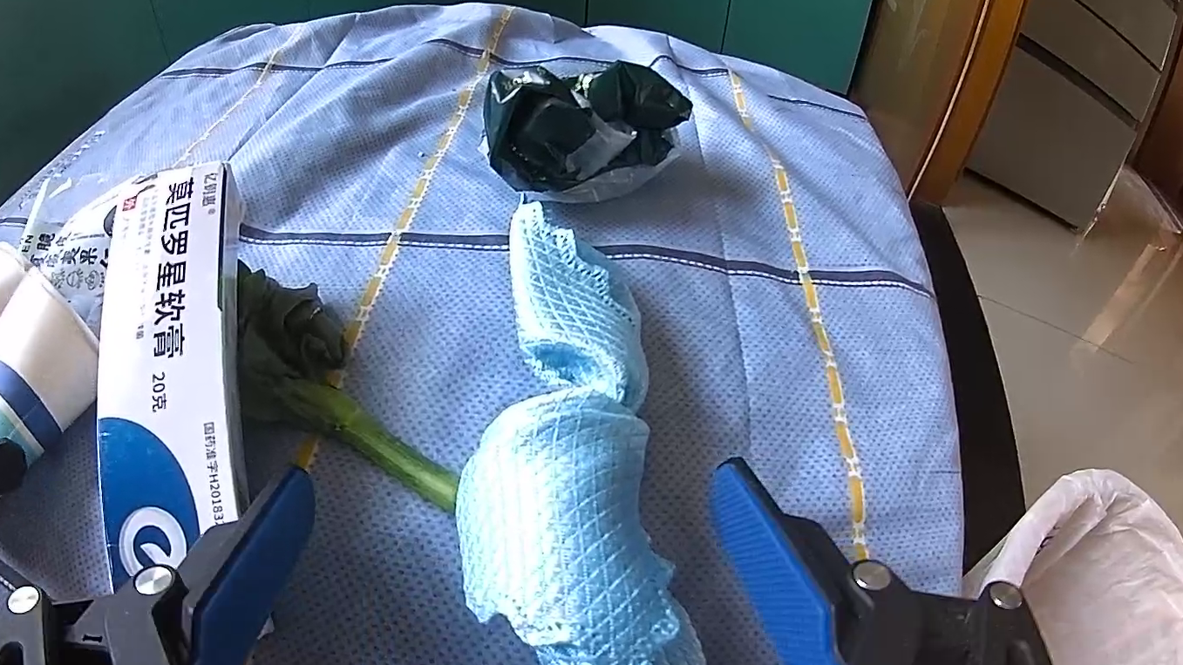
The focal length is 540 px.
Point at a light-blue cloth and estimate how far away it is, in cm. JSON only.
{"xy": [555, 545], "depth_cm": 9.1}
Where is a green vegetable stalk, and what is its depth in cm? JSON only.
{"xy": [288, 335], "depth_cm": 15.0}
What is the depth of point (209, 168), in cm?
14.2
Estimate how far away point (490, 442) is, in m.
0.113
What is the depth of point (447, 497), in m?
0.130
